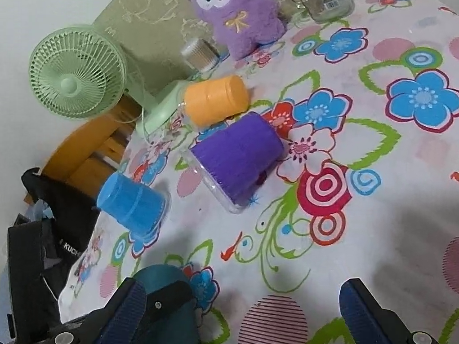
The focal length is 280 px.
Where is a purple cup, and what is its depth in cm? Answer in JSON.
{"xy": [233, 158], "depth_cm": 23.4}
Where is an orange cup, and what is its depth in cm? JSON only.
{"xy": [210, 101], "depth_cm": 34.0}
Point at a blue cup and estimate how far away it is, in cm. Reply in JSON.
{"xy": [137, 206], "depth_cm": 32.6}
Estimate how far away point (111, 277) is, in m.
0.370
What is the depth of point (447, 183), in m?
0.153
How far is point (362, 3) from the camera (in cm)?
33.8
